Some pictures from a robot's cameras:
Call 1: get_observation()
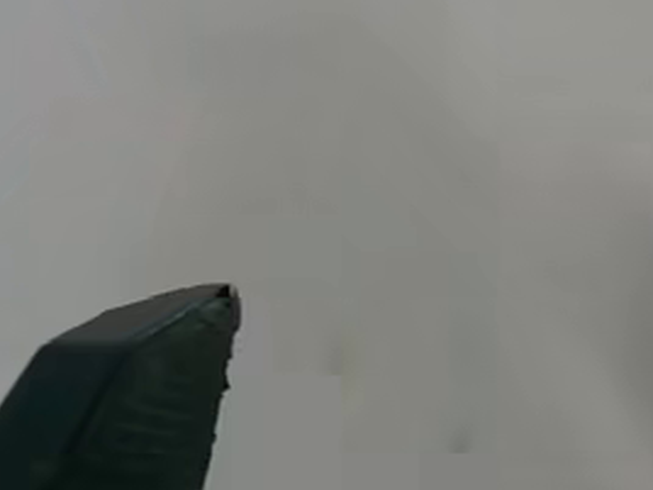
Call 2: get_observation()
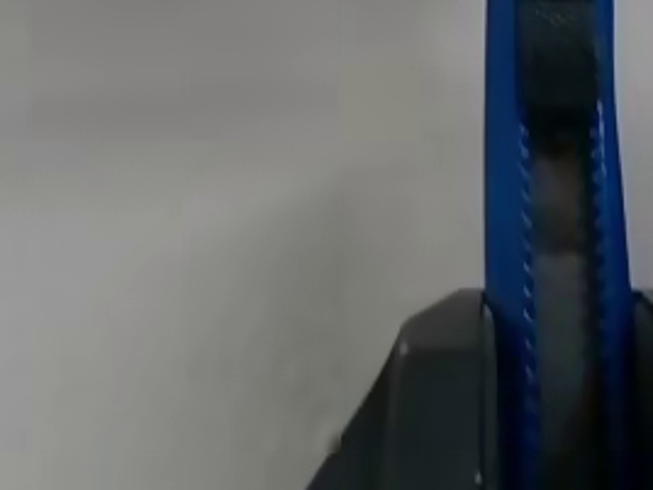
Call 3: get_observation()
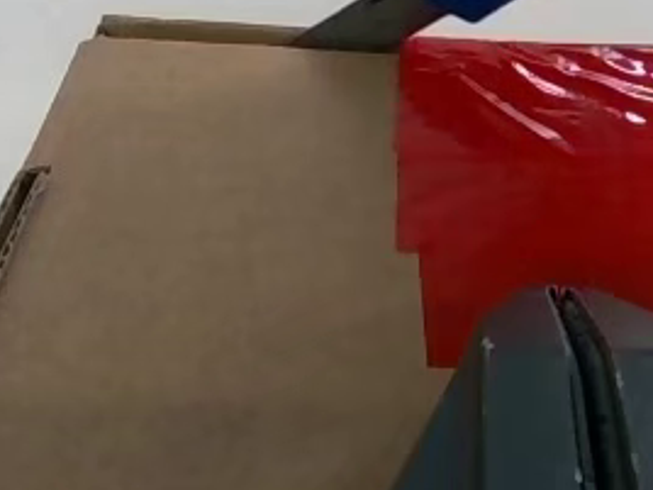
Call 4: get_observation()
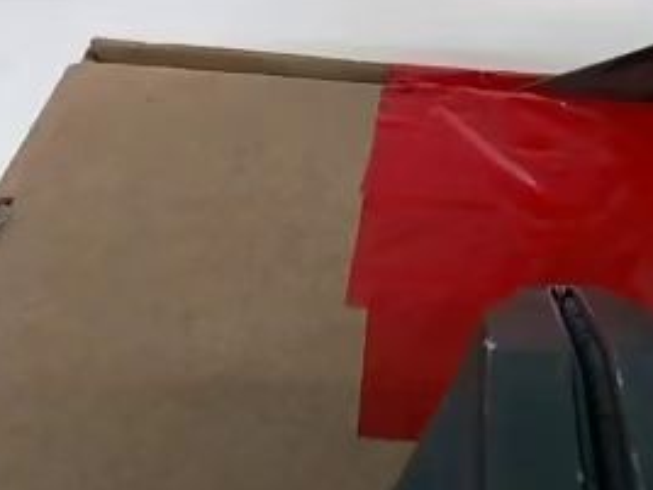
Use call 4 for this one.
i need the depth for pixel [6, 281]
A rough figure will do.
I'd say 0.12 meters.

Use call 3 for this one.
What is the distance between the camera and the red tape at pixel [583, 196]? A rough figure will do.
Roughly 0.12 meters.

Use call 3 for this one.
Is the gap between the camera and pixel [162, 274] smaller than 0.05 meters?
No

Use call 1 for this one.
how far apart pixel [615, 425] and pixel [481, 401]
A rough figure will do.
Roughly 0.02 meters in a straight line.

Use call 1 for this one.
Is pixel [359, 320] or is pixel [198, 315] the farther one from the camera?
My answer is pixel [359, 320].

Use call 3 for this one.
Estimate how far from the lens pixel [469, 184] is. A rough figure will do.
Estimated at 0.12 meters.

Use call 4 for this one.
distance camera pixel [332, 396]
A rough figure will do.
It's about 0.10 meters away.

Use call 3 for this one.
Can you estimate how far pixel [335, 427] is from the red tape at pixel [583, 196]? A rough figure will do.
~0.05 meters

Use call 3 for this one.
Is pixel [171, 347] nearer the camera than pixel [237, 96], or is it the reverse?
I'd say pixel [171, 347].

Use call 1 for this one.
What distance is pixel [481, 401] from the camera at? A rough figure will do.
Maybe 0.15 meters.

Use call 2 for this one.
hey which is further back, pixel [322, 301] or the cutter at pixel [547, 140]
Farther: pixel [322, 301]

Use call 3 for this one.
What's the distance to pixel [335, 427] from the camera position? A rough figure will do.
0.10 meters or so.

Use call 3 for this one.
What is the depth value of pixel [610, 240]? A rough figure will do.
Roughly 0.11 meters from the viewpoint.

